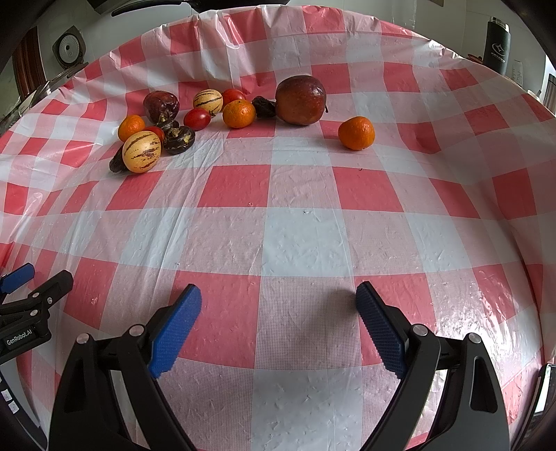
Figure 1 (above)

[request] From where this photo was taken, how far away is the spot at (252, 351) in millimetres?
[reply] 99 millimeters
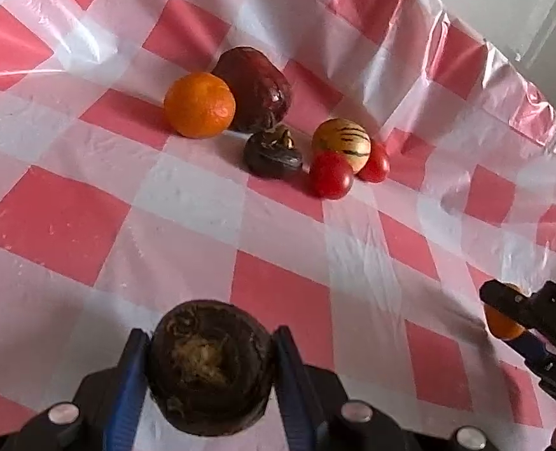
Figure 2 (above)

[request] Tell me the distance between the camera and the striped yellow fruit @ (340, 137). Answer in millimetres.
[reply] 291 millimeters
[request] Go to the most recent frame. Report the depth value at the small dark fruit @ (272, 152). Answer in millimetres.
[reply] 251 millimeters
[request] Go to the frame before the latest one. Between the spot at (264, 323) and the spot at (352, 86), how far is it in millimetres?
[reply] 320 millimeters
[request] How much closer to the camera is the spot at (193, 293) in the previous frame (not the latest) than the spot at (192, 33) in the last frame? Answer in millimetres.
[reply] 184 millimeters
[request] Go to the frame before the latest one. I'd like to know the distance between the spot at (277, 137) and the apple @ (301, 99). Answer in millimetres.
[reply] 53 millimeters
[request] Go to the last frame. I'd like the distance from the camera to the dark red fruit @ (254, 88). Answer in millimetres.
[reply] 265 millimeters
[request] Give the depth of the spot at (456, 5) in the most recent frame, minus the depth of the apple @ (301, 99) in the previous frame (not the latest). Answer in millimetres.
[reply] 1374 millimeters
